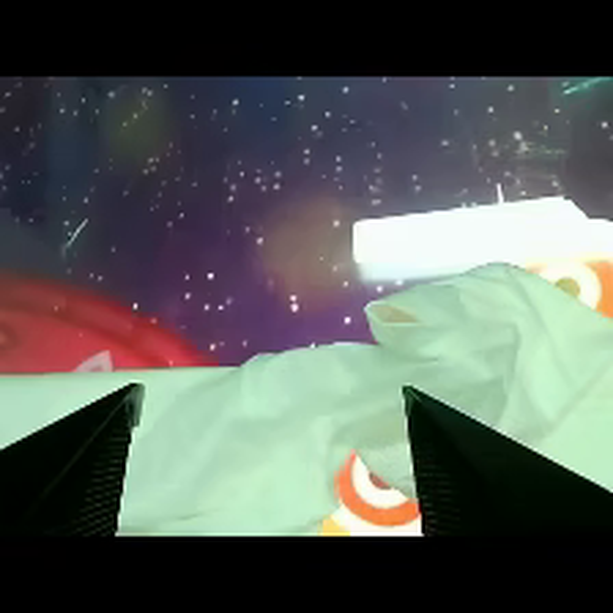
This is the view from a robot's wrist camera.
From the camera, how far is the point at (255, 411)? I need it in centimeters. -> 45.4 centimeters
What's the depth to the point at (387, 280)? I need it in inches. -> 18.2 inches
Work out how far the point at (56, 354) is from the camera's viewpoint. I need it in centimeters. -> 52.9 centimeters
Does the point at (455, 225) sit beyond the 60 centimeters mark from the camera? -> no
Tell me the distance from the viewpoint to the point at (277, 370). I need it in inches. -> 17.8 inches
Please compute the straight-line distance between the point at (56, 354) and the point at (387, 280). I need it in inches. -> 11.0 inches
